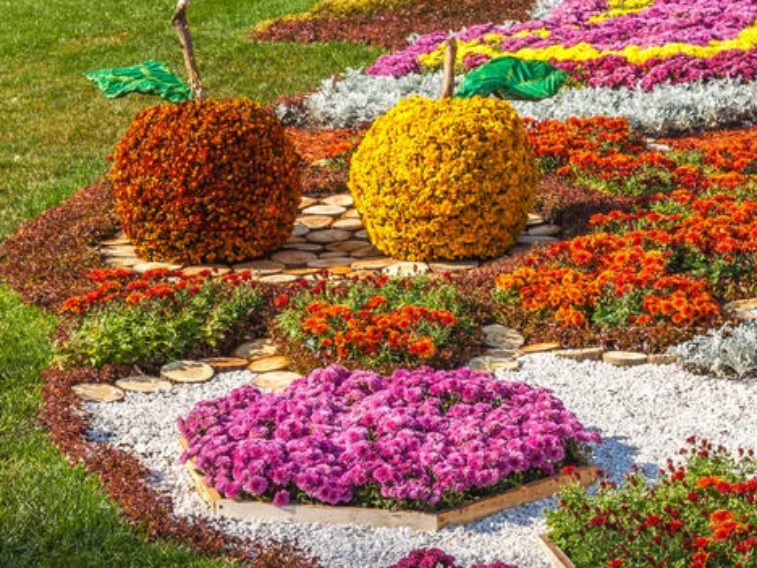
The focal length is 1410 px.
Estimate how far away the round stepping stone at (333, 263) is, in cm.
937.5
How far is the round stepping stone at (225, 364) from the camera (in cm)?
764.1
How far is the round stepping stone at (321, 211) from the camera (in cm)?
1051.6
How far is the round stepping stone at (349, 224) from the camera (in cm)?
1021.1
